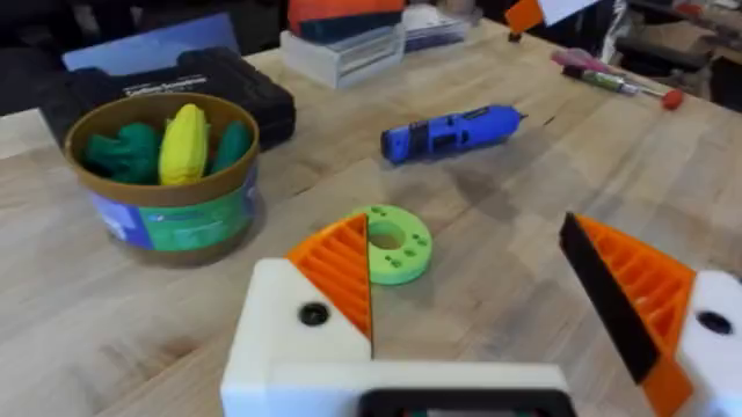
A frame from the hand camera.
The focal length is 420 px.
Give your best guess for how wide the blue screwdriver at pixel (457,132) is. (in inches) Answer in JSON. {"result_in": 1.8}
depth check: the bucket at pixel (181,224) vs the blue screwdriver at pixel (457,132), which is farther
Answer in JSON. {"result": "blue screwdriver"}
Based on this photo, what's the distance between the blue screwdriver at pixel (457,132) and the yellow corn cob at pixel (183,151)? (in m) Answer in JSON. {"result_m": 0.315}
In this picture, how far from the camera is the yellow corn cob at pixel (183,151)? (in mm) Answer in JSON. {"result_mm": 326}
